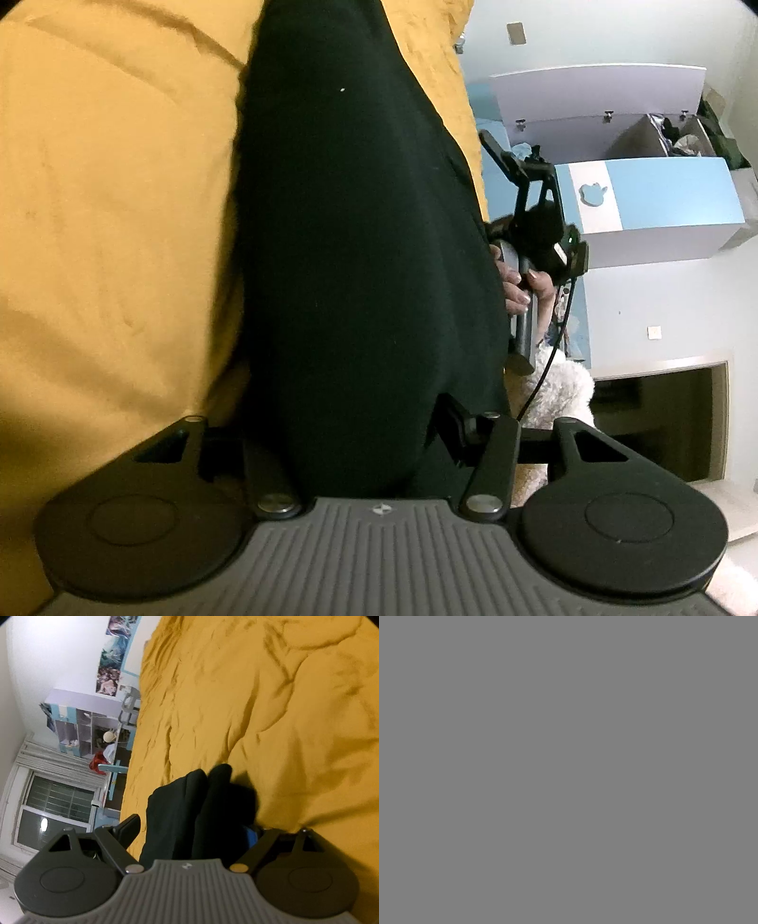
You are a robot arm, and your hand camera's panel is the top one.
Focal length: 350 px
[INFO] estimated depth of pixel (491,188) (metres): 1.70
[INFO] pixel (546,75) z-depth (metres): 1.37
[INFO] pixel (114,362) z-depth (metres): 0.08
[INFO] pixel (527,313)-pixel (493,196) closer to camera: pixel (527,313)
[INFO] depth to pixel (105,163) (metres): 0.08
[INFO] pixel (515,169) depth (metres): 0.32
